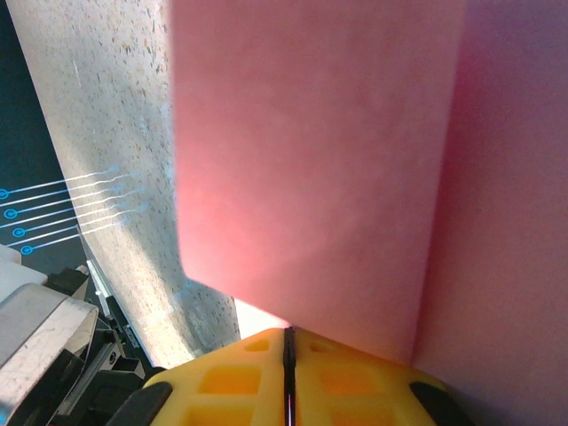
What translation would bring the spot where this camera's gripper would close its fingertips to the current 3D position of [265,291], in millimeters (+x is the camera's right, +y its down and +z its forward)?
(-6, -15, -2)

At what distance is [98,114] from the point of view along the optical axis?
8.47 inches

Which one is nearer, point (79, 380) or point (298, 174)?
point (298, 174)

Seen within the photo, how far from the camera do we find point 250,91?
7.6cm

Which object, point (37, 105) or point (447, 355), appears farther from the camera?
point (37, 105)

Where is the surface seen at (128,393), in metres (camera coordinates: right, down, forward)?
(-0.066, 0.074, 0.145)

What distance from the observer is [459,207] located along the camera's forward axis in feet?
0.167

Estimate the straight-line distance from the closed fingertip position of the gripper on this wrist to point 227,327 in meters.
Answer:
0.061

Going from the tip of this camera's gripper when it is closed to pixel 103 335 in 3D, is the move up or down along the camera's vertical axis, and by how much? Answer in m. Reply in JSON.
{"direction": "down", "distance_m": 0.025}

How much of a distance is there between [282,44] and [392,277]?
0.049m

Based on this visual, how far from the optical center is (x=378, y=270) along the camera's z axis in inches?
2.63

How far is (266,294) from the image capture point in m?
0.091

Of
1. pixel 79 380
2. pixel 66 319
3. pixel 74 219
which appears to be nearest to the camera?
pixel 66 319

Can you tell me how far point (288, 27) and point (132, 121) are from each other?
4.88 inches

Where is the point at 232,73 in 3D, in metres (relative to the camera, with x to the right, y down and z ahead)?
(-0.012, -0.032, 0.078)

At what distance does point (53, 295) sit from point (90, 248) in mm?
526

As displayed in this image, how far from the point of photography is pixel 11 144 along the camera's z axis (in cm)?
52.8

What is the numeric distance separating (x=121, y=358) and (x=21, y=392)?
0.108 meters

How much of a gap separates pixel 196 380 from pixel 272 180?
0.043 m

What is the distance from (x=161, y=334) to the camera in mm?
282

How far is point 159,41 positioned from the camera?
0.113m

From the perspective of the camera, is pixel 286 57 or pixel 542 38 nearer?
pixel 542 38

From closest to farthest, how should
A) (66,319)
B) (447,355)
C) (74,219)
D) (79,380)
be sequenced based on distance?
(447,355) < (66,319) < (79,380) < (74,219)

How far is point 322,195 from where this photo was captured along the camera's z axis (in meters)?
0.070

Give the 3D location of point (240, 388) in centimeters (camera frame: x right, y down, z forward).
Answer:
(-0.9, 3.4, 6.9)

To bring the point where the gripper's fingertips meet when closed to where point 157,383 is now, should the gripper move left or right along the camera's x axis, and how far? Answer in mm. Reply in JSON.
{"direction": "left", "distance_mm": 25}

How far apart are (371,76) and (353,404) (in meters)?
0.054
